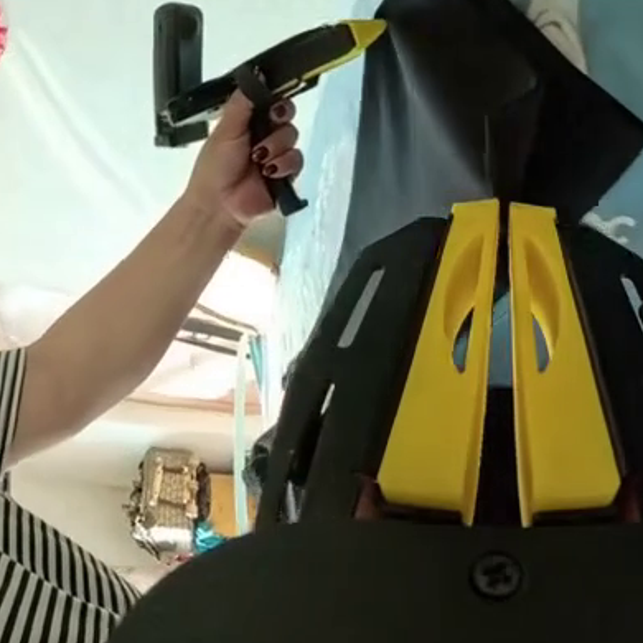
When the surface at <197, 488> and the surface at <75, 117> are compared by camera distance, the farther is the surface at <197, 488>.
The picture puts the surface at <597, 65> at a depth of 9.0 inches.
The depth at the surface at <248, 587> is 2.2 inches.
